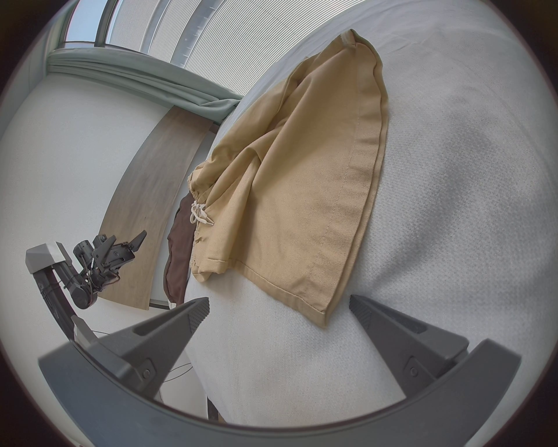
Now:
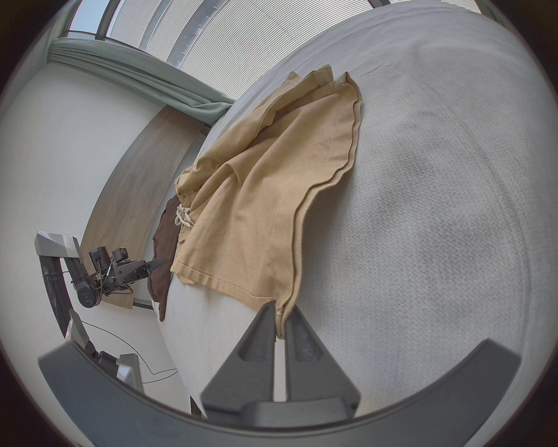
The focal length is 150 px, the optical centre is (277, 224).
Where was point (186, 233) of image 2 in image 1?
[202, 230]
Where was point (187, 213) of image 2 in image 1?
[202, 209]
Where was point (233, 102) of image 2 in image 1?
[241, 97]
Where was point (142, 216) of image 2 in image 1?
[156, 216]
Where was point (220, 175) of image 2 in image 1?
[240, 163]
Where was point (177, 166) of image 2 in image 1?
[189, 165]
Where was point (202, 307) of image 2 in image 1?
[225, 309]
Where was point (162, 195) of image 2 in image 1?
[175, 194]
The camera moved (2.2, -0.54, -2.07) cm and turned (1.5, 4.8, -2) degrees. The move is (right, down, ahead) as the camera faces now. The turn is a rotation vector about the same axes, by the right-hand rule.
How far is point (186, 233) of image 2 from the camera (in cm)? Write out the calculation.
Match in image 1: (202, 230)
Lens distortion: too large to triangulate
Estimated depth ≈ 33.3 cm
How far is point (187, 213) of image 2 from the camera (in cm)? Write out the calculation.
Match in image 1: (202, 209)
Lens distortion: too large to triangulate
Estimated depth ≈ 33.7 cm
